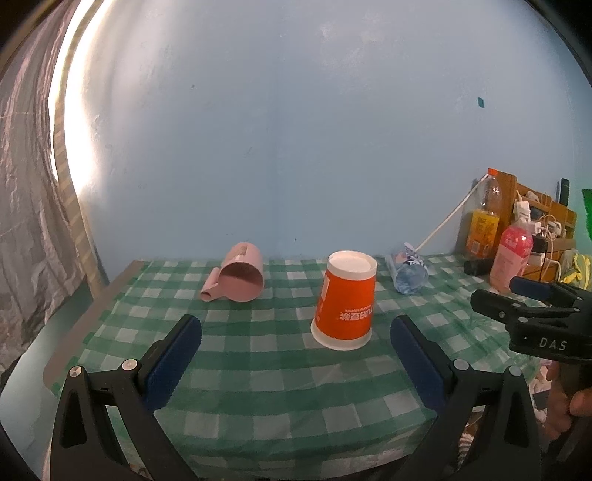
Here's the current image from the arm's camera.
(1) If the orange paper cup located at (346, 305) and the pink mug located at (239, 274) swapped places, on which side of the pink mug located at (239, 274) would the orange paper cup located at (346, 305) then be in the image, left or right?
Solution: Left.
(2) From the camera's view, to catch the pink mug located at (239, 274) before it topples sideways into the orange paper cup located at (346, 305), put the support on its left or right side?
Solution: Right.
